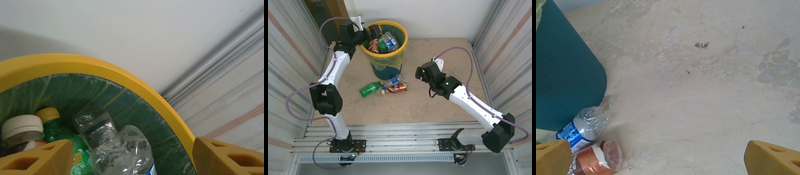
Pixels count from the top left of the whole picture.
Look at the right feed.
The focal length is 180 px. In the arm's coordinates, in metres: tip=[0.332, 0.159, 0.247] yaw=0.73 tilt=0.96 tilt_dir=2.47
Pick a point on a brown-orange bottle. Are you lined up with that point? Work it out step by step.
Brown-orange bottle: pixel (593, 162)
Spot straight below the gripper: (690, 167)
Offset right in the image ≈ -0.143 m
Offset up in the image ≈ 0.005 m
Image right, in the arm's axes = (cos(yaw), sin(yaw)) = (cos(0.73), sin(0.73)) = (0.745, 0.667)
Image up, in the arm's axes = (-sin(yaw), cos(yaw)) = (-0.667, 0.745)
Move = offset right * image right + offset up * image up = -0.143 * (0.745, 0.667) + 0.005 * (-0.667, 0.745) = (-0.110, -0.092) m
Goal = tip + move = (0.332, 0.159) + (-0.110, -0.092) = (0.222, 0.067) m
Length of the move = sqrt((-0.110)^2 + (-0.092)^2) = 0.143 m
Lined up (within 0.02 m)? 0.143 >= 0.02, so no
